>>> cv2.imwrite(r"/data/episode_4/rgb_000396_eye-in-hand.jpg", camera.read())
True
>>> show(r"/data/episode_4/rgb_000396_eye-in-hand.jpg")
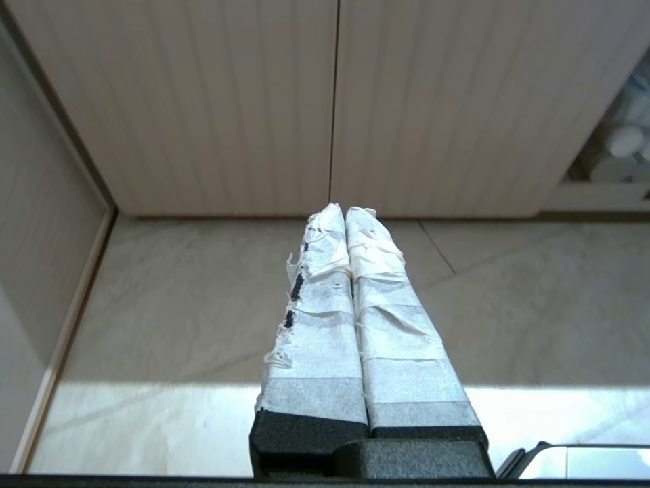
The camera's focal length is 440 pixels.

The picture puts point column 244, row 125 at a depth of 717 mm.
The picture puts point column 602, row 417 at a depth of 736 mm.
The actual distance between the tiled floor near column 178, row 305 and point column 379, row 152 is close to 475 mm.
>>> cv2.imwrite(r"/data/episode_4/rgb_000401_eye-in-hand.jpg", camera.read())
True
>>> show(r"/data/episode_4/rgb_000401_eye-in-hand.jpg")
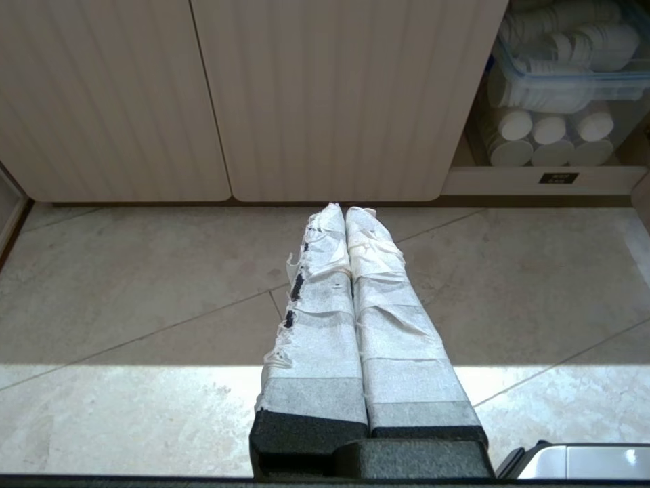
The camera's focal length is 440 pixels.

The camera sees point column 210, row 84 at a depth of 690 mm.
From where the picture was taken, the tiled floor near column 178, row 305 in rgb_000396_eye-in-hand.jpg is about 844 mm away.
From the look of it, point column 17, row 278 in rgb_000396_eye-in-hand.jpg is 658 mm from the camera.
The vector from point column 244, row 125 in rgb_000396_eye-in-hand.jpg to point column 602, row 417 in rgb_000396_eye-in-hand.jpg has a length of 761 mm.
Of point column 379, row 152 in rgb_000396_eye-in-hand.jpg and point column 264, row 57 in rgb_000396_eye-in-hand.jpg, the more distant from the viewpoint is point column 379, row 152 in rgb_000396_eye-in-hand.jpg.
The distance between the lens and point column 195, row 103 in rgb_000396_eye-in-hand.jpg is 680 mm.
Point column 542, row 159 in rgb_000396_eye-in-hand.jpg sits 794 mm from the camera.
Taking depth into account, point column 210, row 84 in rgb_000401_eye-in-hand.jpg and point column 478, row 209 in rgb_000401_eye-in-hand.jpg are 630 mm apart.
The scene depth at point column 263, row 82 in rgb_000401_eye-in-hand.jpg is 691 mm.
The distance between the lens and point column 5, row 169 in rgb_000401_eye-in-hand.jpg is 896 mm.
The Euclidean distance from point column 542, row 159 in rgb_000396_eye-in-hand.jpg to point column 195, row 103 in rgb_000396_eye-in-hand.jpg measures 601 mm.
